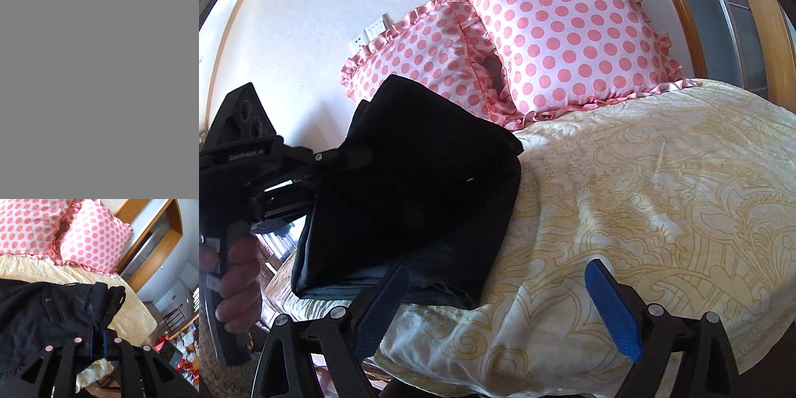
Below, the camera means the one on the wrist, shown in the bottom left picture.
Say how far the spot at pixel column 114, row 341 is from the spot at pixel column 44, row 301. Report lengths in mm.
Approximately 169 millimeters
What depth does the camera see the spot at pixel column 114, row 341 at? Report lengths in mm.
Approximately 76 millimeters
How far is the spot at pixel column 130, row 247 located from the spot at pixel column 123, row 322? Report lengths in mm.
Approximately 747 millimeters
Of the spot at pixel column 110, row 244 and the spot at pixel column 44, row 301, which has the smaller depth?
The spot at pixel column 44, row 301
